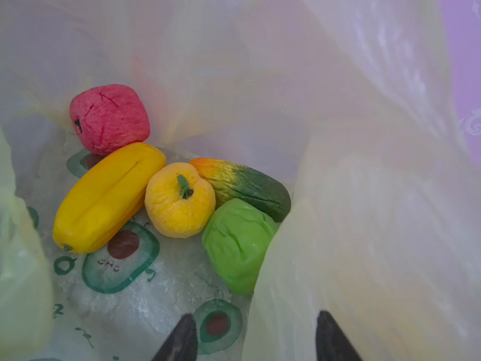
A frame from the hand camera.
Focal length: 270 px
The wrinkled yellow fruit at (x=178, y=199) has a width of 5.8 centimeters.
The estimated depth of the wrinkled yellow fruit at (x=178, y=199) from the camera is 24.0 centimeters.
